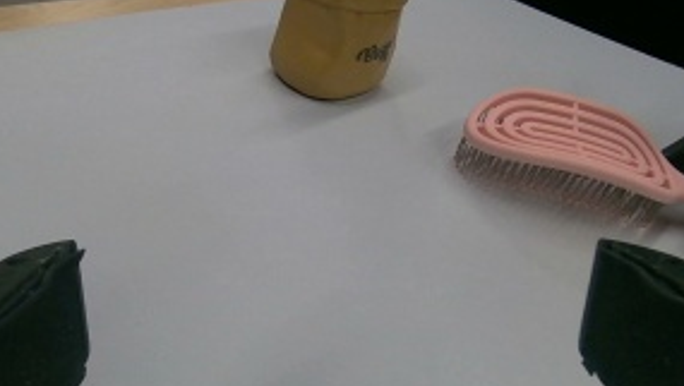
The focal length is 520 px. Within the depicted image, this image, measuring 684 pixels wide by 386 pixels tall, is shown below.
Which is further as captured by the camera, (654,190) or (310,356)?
(654,190)

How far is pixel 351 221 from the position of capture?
0.256 metres

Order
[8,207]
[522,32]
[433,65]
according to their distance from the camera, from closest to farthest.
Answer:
[8,207] < [433,65] < [522,32]

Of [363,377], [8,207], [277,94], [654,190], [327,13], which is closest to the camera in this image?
[363,377]

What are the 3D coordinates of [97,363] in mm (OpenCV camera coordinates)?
(-82, 57, 163)

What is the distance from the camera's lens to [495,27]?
1.837 ft

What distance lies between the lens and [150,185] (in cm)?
24.3

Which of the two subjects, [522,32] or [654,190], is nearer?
[654,190]

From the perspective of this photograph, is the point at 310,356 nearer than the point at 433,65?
Yes

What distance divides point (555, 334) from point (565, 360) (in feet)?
0.045

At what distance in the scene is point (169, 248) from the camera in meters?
0.213

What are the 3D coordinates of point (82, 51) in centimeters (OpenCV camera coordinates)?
(-17.3, -9.5, 33.6)

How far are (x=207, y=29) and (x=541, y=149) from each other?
0.863ft

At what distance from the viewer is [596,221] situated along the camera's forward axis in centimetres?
30.7

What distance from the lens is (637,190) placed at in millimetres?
289

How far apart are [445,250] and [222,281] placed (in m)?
0.109

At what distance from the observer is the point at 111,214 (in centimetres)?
22.1

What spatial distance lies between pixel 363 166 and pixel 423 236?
0.059 m

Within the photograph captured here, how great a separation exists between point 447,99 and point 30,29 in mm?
299

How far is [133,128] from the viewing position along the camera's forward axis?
27.7cm

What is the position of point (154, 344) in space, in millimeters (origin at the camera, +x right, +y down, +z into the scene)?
(-66, 53, 175)

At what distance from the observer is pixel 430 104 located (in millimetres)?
385

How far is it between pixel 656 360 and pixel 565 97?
0.279 meters
